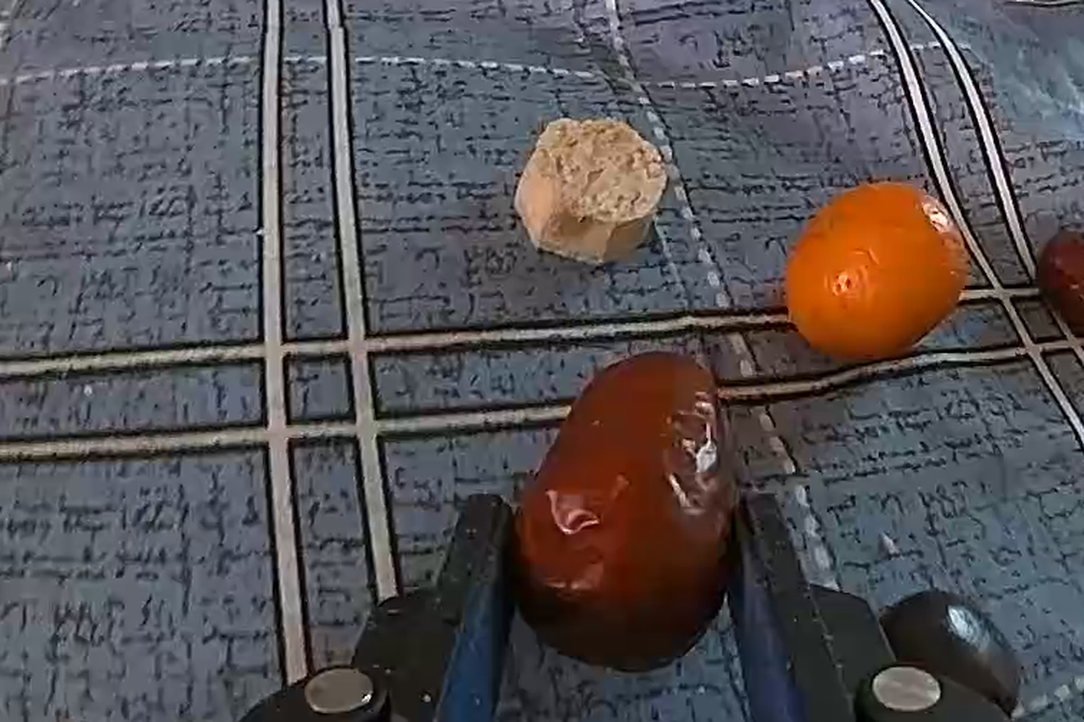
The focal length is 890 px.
> Estimate how far from the lens the glossy red jujube seen at (622, 526) is.
A. 0.159 m
B. 0.104 m
B
> Width of the glossy red jujube seen at (622, 526) please.
A. 0.027 m
B. 0.057 m
A
> Q: distance between the glossy red jujube seen at (622, 526) and the blue plaid cloth seen at (63, 137)?
A. 0.066 m
B. 0.140 m
C. 0.032 m
B
